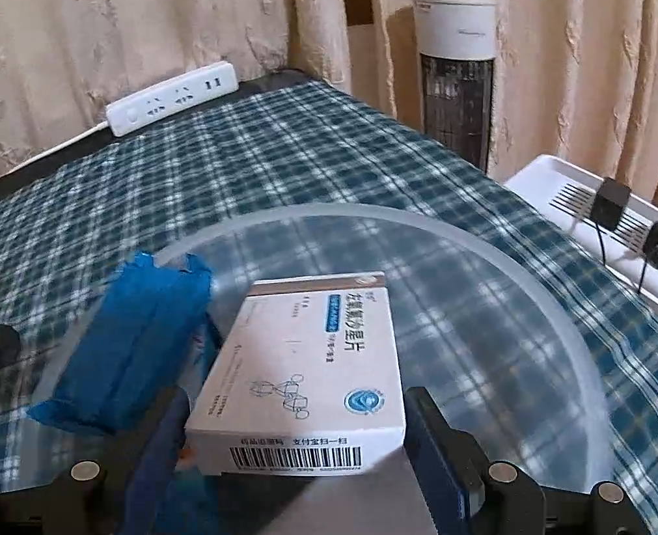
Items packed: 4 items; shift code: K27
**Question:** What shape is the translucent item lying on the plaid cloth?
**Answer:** Round

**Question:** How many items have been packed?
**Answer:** 4 items

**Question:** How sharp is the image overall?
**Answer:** Slightly soft and grainy

**Question:** I need to know which of the point at <176, 509> and the blue packet at <135, 353> is farther from the camera.
**Answer:** the blue packet at <135, 353>

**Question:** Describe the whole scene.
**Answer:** A gripper holds a white medicine box over a round translucent lid or tray, with a crumpled blue packet beside it. Underneath is a dark green and white plaid cloth, with a white power strip at its far edge. Beige curtains hang behind, and a white object with dark plugs and cables sits to the right.

